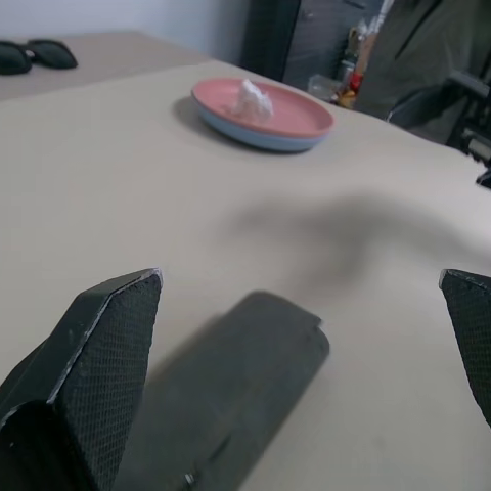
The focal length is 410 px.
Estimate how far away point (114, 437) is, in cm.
7.1
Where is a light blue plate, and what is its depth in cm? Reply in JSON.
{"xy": [256, 138], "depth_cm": 47.9}
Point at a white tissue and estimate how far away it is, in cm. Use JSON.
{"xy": [254, 106], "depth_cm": 53.9}
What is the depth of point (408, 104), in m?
0.300
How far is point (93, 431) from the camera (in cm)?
6.4
